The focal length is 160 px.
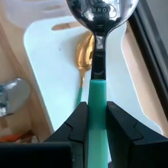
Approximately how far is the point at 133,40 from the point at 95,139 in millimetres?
286

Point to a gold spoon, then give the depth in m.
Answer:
[85, 54], 0.251 m

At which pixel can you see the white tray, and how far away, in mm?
(51, 70), 252 mm

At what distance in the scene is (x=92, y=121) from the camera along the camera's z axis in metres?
0.095

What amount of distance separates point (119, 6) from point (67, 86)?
6.76 inches

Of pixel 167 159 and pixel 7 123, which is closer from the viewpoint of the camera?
pixel 167 159

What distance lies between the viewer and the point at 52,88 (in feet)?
0.818

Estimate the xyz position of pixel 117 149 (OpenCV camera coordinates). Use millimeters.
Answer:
(18, 34, 83)

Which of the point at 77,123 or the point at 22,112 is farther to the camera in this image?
the point at 22,112

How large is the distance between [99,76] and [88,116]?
3.0 cm

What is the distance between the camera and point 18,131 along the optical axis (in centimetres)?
22.6

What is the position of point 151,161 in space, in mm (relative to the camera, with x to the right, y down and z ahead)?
(21, 25, 50)

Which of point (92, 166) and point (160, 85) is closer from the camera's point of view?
point (92, 166)

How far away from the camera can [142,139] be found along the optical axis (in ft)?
0.203

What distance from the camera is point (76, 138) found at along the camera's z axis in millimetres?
62

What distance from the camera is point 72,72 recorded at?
265mm

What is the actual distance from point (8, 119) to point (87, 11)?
186 mm

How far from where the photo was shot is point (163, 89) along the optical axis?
330 millimetres

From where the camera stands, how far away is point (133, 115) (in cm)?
25.9
